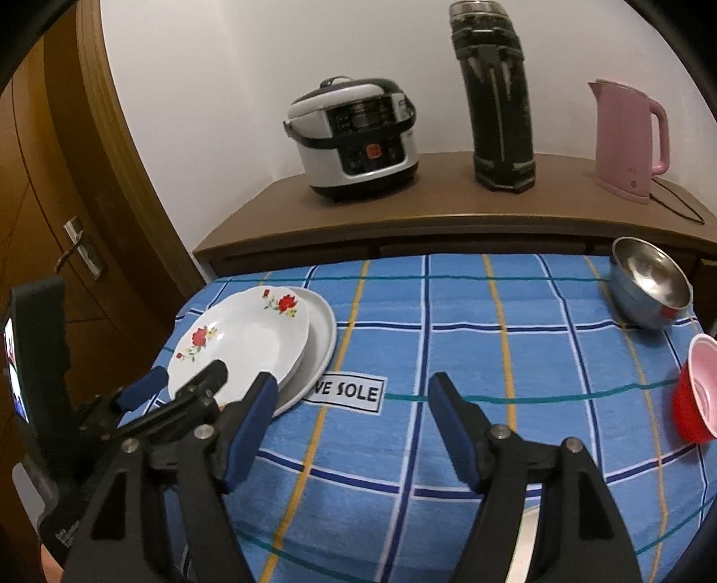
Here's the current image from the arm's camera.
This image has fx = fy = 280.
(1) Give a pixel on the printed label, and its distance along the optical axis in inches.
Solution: x=347, y=393, 9in
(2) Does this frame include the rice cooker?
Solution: yes
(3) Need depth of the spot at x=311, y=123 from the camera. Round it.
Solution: 14in, roughly.
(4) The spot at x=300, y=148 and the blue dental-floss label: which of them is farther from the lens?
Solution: I don't see any blue dental-floss label in this image.
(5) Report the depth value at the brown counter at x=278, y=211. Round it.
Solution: Looks like 20in.
